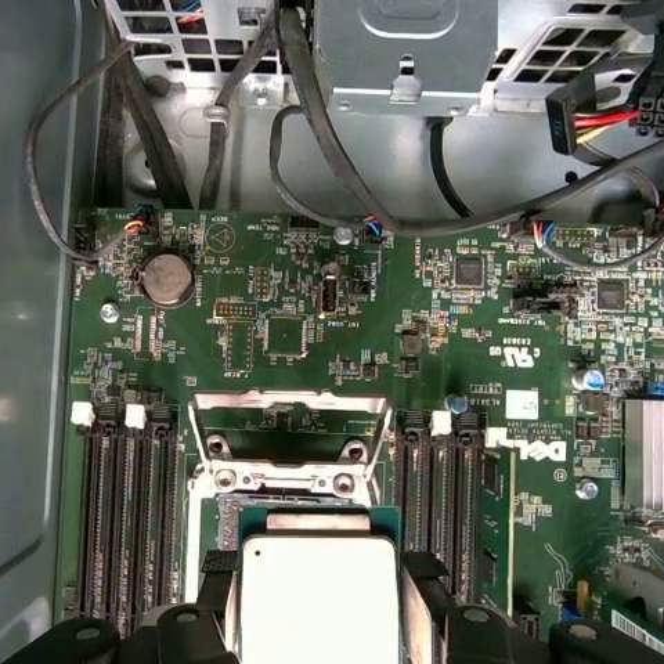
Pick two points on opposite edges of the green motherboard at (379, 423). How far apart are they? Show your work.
Actual size ≈ 22.0 cm
Endpoints: (66, 419), (624, 427)
Size in the image = √((624 - 66)² + (427 - 419)²) = 558 px
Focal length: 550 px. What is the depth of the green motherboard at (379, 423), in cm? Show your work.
Depth = focal length · actual size / size in the image = 550 · 22.0 / 558 = 21.7 cm
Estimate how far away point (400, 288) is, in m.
0.224
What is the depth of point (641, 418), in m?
0.209
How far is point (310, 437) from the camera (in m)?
0.220
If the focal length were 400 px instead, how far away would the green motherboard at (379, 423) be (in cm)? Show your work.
Depth = focal length · actual size / size in the image = 400 · 22.0 / 558 = 15.8 cm
